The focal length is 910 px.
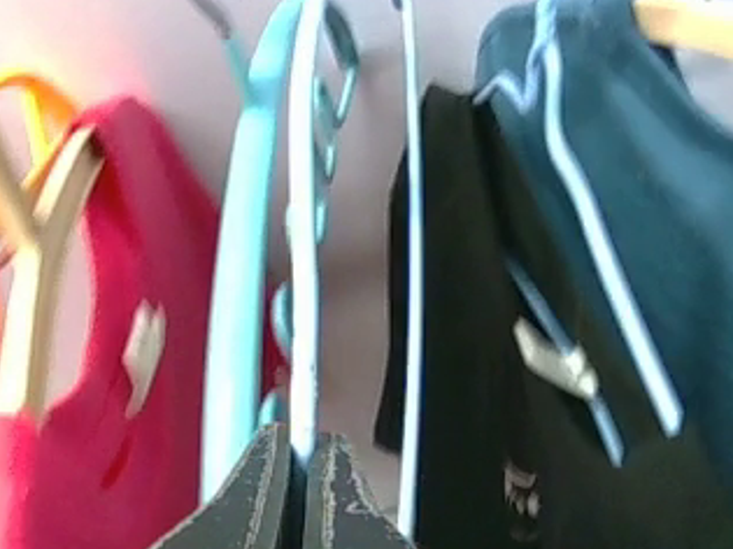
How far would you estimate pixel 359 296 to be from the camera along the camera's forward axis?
22.68 inches

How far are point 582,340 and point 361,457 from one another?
391 millimetres

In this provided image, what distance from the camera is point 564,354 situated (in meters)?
0.31

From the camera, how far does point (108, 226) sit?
341mm

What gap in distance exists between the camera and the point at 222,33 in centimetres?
44.4

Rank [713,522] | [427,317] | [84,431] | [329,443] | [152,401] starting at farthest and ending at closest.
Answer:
[427,317], [152,401], [84,431], [713,522], [329,443]

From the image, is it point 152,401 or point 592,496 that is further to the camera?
point 152,401

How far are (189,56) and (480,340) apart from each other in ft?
0.66

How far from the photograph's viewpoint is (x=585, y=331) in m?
0.30

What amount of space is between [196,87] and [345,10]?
8.3cm

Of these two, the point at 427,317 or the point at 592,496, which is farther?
the point at 427,317

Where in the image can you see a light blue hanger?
[299, 198]

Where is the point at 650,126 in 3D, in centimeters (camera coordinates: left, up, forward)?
(-11.3, 5.8, 36.9)

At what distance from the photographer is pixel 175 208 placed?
15.95 inches

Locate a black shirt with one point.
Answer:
(538,454)

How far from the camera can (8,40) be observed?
1.427ft

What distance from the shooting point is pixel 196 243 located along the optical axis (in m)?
0.41

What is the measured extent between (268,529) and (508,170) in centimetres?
27.9

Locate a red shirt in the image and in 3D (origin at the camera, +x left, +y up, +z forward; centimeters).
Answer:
(108, 384), at (8.1, -3.5, 28.2)

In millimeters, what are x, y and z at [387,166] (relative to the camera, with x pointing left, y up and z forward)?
(-12, 60, 517)
